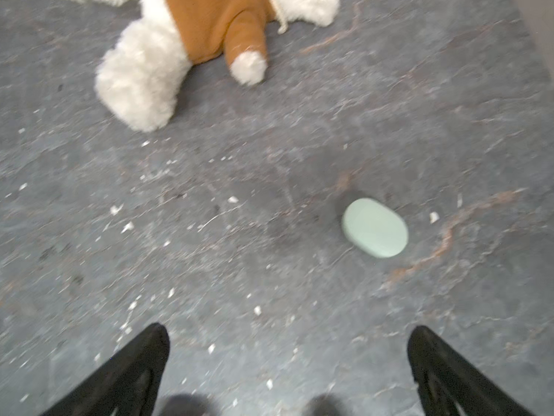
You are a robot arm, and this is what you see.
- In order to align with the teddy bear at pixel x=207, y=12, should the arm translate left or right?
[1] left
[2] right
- [1] left
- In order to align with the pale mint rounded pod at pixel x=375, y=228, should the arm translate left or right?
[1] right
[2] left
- [1] right
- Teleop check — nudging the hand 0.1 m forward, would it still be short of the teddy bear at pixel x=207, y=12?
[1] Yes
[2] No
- [1] Yes
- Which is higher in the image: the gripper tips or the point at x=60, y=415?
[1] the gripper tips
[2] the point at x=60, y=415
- [1] the gripper tips
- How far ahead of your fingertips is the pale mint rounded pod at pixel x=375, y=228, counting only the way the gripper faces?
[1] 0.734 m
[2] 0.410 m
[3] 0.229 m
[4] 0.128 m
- [4] 0.128 m
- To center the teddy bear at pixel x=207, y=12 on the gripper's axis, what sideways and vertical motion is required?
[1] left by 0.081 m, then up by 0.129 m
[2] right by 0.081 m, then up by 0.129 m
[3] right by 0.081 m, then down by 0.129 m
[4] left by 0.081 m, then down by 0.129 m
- [1] left by 0.081 m, then up by 0.129 m
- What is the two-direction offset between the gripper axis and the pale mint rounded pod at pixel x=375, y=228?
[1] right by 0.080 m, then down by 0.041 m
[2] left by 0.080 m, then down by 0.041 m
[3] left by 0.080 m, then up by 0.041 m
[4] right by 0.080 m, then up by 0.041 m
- [1] right by 0.080 m, then down by 0.041 m
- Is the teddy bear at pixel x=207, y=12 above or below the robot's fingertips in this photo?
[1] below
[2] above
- [2] above
